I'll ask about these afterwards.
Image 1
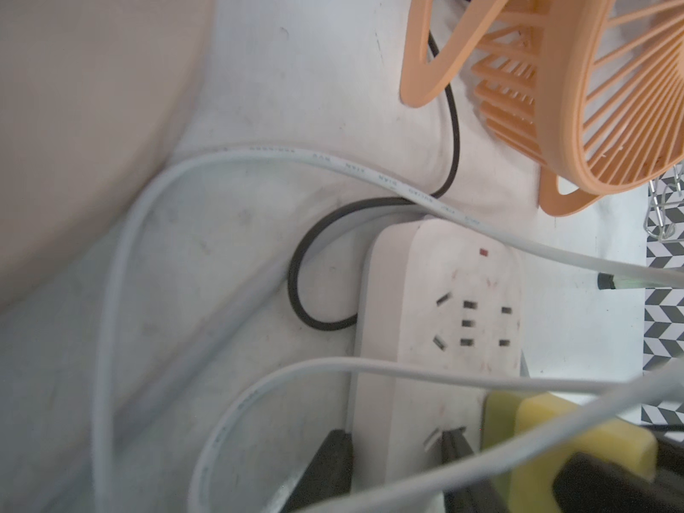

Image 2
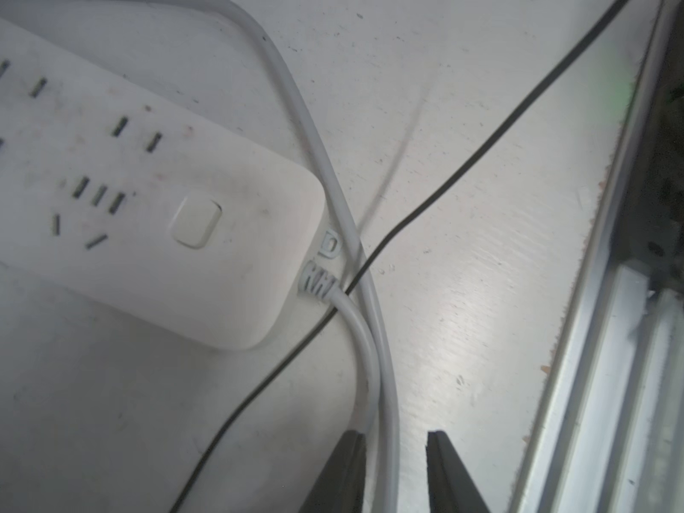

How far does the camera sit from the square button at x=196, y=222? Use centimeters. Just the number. 10.9
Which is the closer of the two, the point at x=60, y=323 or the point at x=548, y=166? point at x=60, y=323
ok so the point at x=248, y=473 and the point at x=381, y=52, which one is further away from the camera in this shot point at x=381, y=52
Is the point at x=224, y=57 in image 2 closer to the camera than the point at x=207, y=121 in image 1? no
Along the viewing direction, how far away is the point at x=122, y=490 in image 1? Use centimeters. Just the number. 7.7
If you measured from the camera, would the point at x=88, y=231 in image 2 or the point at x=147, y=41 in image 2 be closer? point at x=88, y=231 in image 2
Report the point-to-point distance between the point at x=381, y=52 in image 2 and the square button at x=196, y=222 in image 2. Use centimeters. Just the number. 12.9
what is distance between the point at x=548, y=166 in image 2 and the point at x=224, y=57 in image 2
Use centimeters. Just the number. 18.2
